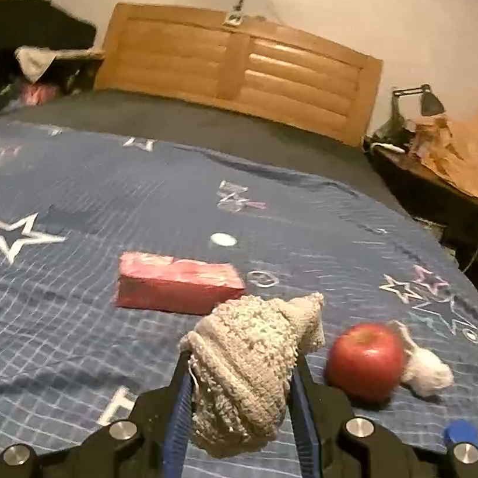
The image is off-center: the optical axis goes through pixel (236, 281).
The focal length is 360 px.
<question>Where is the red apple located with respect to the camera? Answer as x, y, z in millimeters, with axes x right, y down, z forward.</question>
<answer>(111, 77, 306)</answer>
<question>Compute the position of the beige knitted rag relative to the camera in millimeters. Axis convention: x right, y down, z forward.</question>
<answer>(2, 27, 102)</answer>
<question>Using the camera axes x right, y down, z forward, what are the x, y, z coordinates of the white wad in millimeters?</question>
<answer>(196, 101, 331)</answer>
